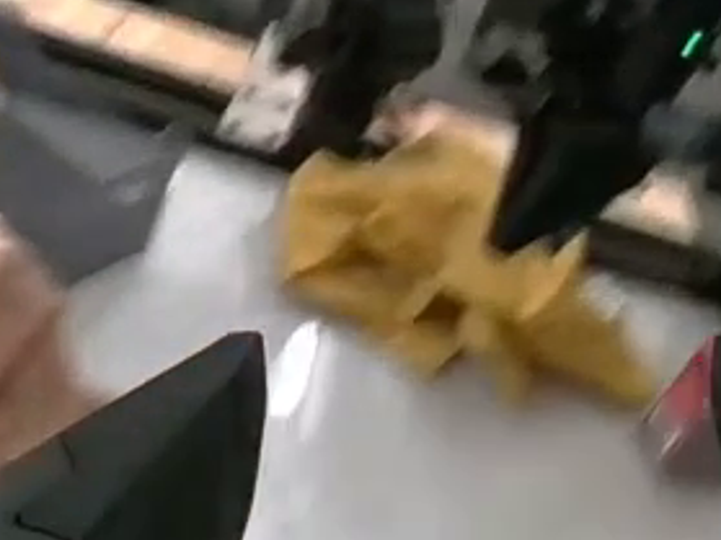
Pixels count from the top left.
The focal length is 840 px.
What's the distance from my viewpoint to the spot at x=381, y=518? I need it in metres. approx. 0.455 meters
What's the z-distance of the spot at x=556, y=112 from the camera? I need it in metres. approx. 0.395 meters
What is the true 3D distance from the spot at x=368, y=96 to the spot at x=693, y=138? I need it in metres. approx. 0.324 meters
